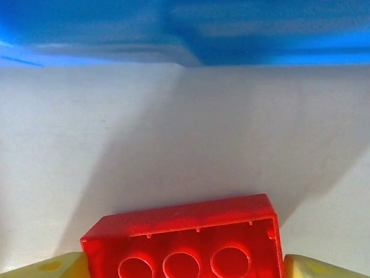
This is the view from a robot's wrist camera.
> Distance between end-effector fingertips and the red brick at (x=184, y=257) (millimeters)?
5
